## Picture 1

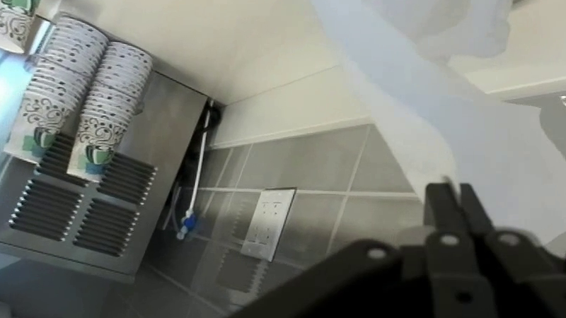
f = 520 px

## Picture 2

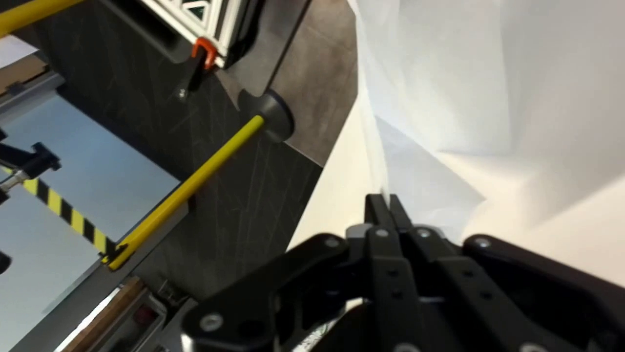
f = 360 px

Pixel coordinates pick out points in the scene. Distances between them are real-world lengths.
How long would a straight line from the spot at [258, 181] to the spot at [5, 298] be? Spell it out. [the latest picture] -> one hundred seventy-five centimetres
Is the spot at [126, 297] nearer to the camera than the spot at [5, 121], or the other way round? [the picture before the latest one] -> the spot at [5, 121]
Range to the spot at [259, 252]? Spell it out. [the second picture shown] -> three hundred seventy-one centimetres
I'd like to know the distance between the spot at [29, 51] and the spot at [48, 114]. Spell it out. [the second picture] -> two hundred twenty centimetres
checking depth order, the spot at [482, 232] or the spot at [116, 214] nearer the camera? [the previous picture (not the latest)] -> the spot at [482, 232]
